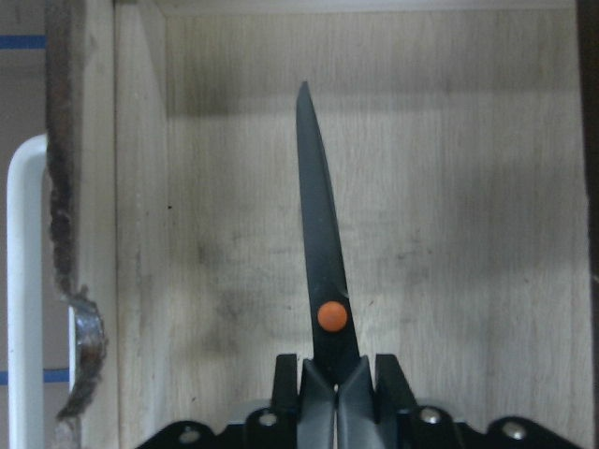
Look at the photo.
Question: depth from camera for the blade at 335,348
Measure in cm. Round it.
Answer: 15 cm

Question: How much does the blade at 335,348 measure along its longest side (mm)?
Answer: 99 mm

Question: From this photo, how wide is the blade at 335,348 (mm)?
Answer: 12 mm

